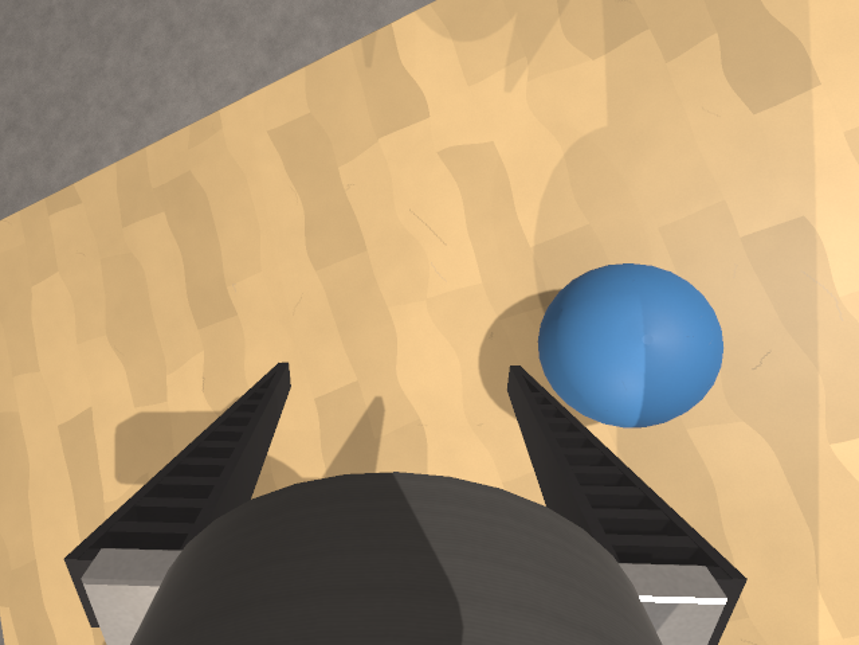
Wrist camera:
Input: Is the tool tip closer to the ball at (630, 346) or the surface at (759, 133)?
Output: The ball at (630, 346)
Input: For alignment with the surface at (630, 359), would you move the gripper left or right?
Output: Right
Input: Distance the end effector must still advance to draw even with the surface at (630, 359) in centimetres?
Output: 2.6 centimetres
